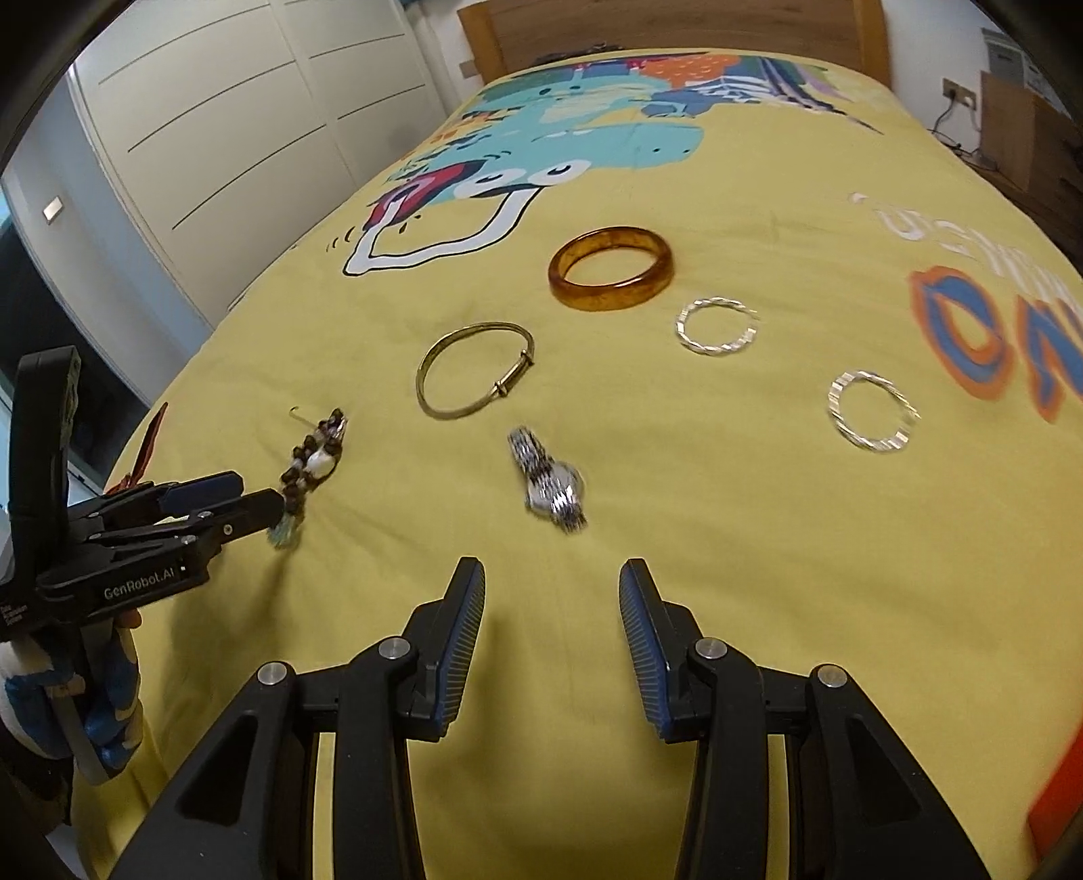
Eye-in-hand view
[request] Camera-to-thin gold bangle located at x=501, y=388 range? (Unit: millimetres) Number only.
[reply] 197
